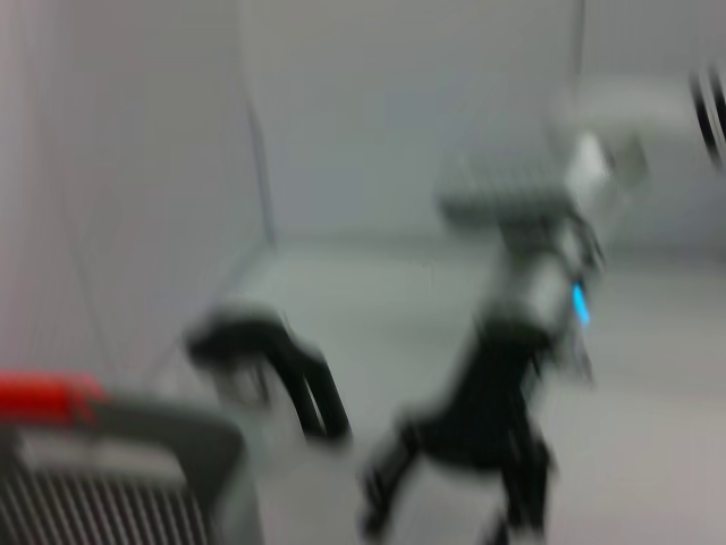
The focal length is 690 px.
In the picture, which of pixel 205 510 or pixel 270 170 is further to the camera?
pixel 270 170

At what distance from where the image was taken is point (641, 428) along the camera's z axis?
63.8cm

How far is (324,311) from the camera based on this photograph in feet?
2.912

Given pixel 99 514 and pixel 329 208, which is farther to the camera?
pixel 329 208

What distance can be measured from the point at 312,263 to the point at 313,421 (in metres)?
0.453

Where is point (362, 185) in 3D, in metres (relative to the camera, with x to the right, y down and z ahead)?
(0.009, -0.119, 0.900)

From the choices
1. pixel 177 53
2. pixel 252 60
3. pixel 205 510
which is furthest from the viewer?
pixel 252 60

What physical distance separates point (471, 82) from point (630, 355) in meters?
0.356

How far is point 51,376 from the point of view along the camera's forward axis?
0.564 metres

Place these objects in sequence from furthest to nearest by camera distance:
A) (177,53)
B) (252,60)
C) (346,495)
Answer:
(252,60) → (177,53) → (346,495)

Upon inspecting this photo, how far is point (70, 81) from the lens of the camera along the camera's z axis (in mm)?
558

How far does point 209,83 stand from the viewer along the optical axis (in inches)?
30.35

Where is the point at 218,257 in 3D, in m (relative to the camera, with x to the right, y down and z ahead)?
(-0.163, -0.024, 0.823)

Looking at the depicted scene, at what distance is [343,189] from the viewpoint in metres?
0.908

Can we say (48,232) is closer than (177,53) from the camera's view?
Yes

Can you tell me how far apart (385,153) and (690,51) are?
35.5 cm

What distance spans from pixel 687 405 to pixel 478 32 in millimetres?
452

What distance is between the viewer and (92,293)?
0.605m

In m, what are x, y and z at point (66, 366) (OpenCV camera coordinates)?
(-0.240, 0.074, 0.579)

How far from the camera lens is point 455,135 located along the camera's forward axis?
0.844 m

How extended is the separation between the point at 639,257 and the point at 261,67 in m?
0.522

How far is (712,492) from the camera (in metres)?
0.559

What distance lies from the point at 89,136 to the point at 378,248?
43.8cm
